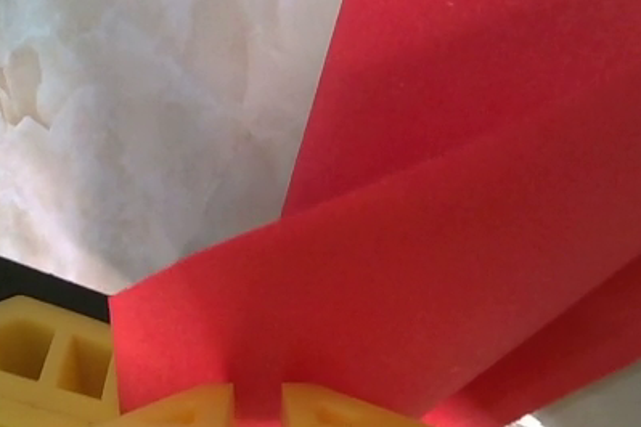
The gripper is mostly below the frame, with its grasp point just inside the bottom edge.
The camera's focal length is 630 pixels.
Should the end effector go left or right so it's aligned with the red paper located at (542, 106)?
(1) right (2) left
(1)

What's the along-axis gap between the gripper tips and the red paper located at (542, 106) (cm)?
0.9 cm

